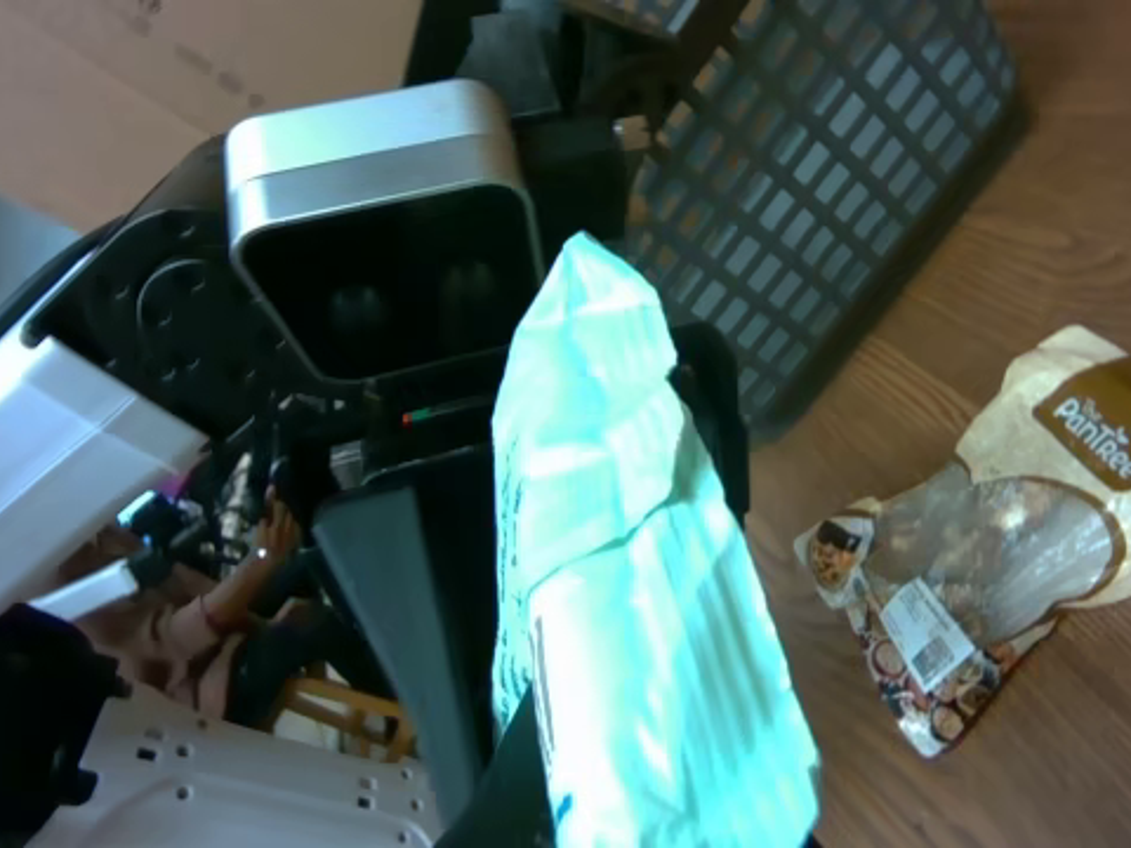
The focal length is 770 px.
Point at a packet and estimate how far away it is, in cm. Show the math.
Pixel: (1110, 481)
Opposite edges: (977, 418), (1106, 601)
Span in the image = sqrt((1106 - 977)^2 + (601 - 418)^2) = 224 px
Physical span: about 11.5 cm
Depth = focal length * physical span / span in the image = 770 * 11.5 / 224 = 39.5 cm
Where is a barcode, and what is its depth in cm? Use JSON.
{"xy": [931, 658], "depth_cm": 39.9}
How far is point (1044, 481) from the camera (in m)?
0.40
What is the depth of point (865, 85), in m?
0.48
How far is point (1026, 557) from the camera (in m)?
0.40
